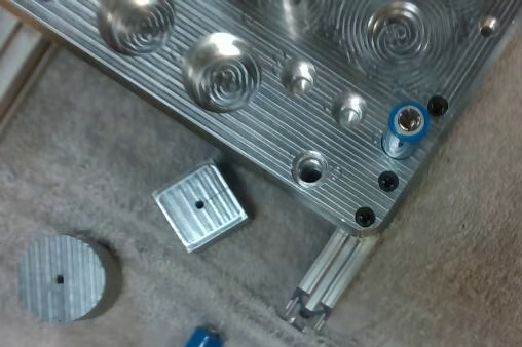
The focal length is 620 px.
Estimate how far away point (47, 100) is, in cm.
38.3
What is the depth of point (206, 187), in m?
0.353
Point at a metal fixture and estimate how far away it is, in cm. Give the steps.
Pixel: (199, 205)
Edges: (171, 225), (230, 188)
Span in the image = √((230 - 171)² + (225 - 188)²) = 70 px
Real span ≈ 3.9 cm
Distance from the camera = focal length × real span / span in the image = 620 × 3.9 / 70 = 34.5 cm
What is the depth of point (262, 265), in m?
0.381
